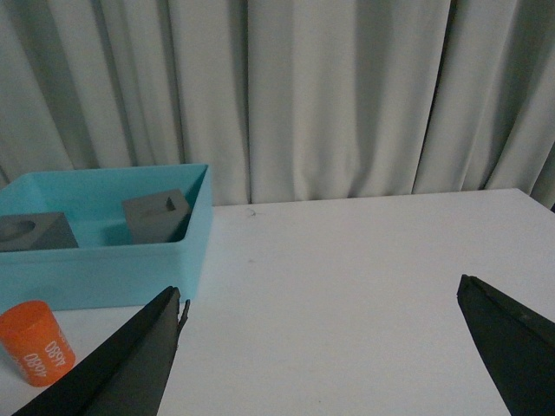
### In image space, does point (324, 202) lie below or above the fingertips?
Above.

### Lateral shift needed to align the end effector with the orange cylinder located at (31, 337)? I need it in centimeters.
25 cm to the left.

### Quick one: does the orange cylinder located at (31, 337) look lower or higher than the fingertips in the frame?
Lower.

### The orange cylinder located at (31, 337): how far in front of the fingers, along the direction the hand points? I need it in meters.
Approximately 0.15 m.

